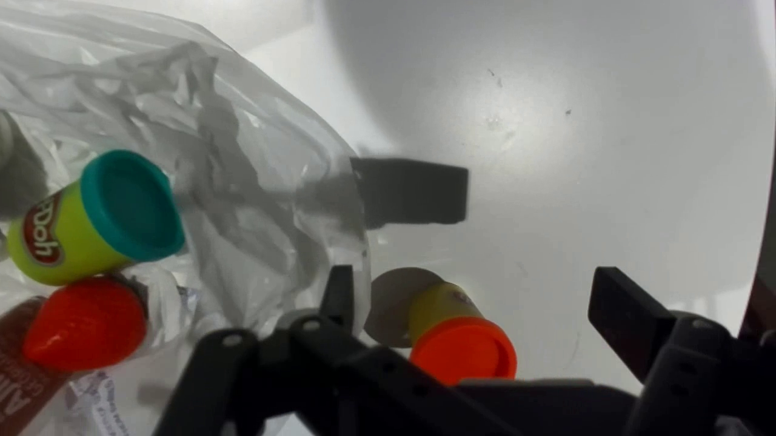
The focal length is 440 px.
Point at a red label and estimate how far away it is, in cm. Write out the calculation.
Position in the image: (41, 243)
Edges: (41, 202), (44, 265)
Apparent size = sqrt((44 - 41)^2 + (265 - 202)^2) = 63 px
Physical size ≈ 2.7 cm
Distance from the camera = focal length * physical size / apparent size = 440 * 2.7 / 63 = 18.9 cm
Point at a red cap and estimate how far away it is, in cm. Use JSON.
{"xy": [464, 350], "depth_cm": 20.3}
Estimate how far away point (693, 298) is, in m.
0.272
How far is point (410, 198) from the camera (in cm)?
23.3
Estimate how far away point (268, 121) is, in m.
0.190
